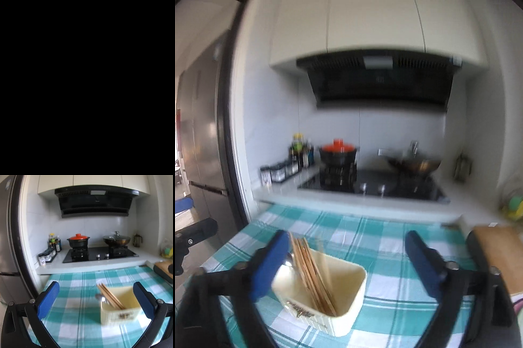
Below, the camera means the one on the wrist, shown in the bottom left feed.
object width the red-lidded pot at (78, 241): 20 cm
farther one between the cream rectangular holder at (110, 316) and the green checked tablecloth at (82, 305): the green checked tablecloth
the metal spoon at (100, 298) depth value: 30 cm
